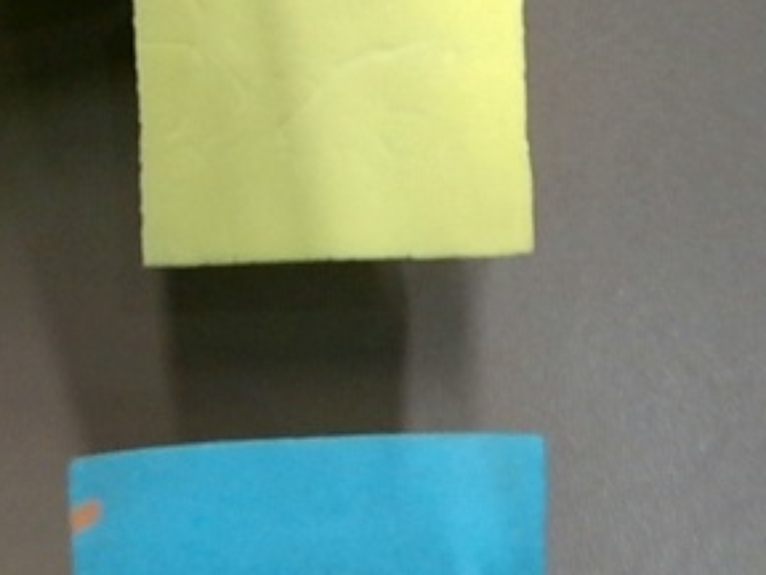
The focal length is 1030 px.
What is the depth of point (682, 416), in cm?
22.5
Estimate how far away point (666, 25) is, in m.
0.22
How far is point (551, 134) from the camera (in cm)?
22.2
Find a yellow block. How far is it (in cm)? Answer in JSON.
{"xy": [331, 27], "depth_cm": 16.1}
